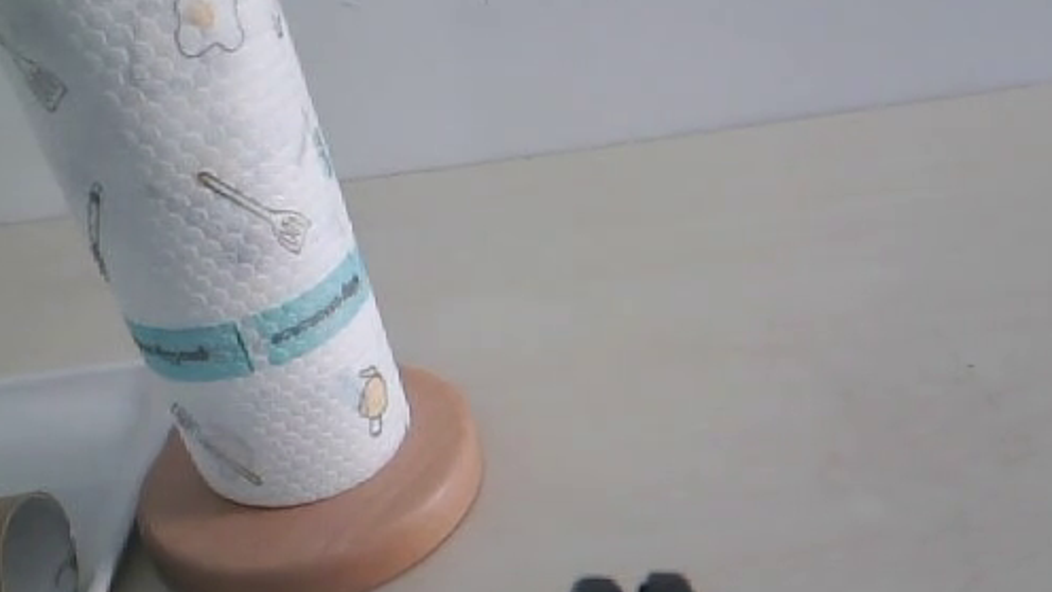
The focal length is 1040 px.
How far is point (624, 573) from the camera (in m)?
0.363
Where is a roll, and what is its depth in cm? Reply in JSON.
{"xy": [134, 22], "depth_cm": 26.4}
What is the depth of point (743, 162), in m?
0.639
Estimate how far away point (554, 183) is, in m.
0.638
